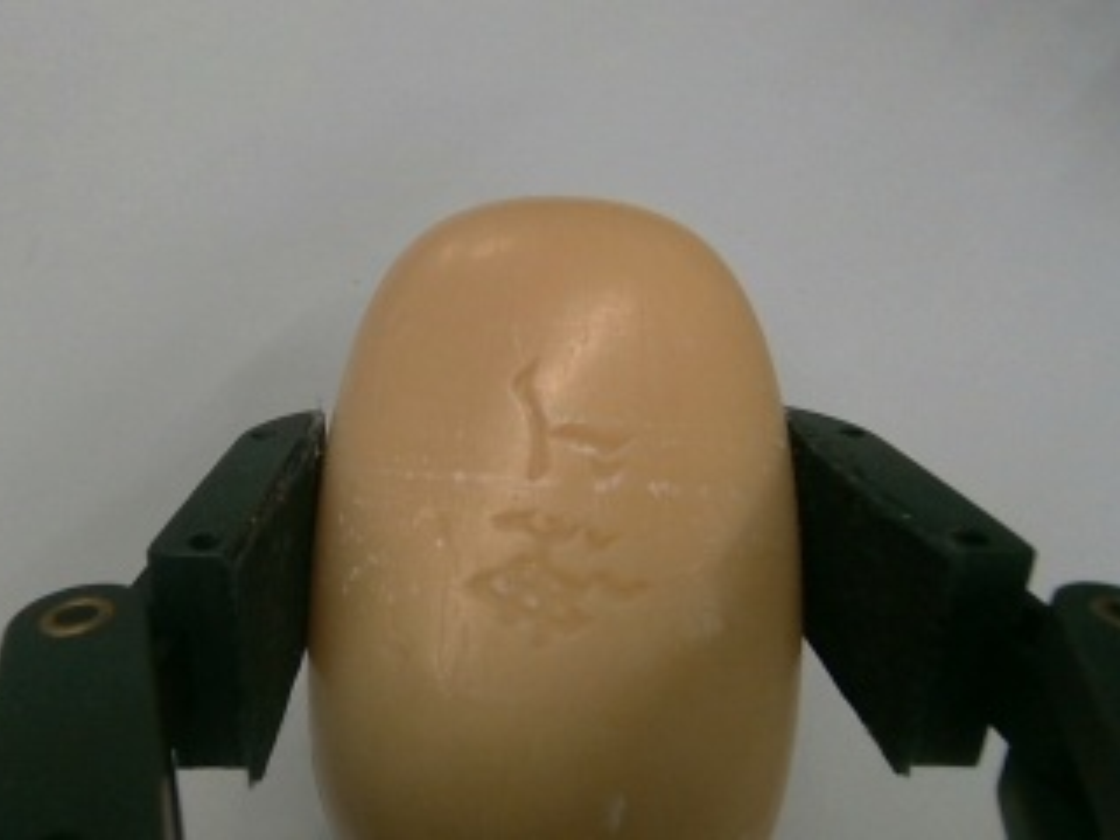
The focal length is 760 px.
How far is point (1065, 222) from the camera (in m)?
0.185
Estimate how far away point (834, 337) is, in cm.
17.1
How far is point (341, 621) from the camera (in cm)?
8.1
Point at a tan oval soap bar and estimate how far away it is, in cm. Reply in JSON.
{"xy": [554, 596], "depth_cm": 7.5}
